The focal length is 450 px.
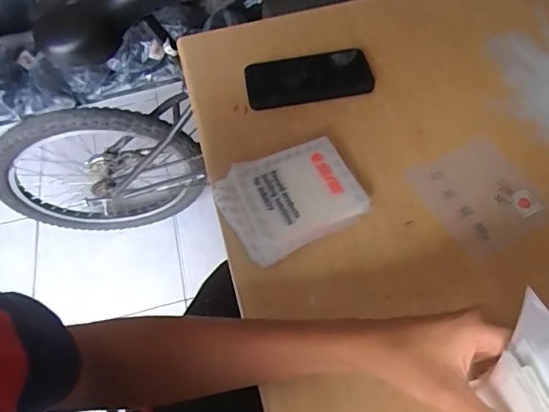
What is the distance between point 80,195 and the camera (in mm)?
1190

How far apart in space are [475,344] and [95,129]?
2.848 feet

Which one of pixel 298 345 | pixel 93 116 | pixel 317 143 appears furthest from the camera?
pixel 93 116

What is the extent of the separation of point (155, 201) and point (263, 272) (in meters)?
0.949

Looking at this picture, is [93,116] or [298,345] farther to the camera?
[93,116]

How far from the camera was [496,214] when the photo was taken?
44.7cm

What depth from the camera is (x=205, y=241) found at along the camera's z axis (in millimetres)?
1382

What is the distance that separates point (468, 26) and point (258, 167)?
36.4cm

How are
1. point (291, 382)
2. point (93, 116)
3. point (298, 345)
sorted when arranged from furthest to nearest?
point (93, 116) > point (291, 382) > point (298, 345)

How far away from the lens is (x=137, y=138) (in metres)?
1.079

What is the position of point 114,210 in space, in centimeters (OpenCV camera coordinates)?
(-45.5, 1.4, 131.8)

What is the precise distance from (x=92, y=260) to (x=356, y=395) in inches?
45.94

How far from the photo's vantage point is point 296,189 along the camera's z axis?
0.460 m

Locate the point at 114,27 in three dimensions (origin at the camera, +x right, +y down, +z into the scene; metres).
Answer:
(-0.241, -0.271, 0.695)

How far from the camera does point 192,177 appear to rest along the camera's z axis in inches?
44.68

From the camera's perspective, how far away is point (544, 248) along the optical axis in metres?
0.423

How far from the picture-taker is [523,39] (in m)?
0.585

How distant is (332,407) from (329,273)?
11.6 cm

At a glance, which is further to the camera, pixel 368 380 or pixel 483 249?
pixel 483 249

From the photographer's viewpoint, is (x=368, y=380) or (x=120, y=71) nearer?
(x=368, y=380)

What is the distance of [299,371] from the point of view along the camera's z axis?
0.341m

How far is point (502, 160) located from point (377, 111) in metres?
0.149

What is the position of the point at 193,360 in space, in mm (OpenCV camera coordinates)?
(-61, 117, 347)
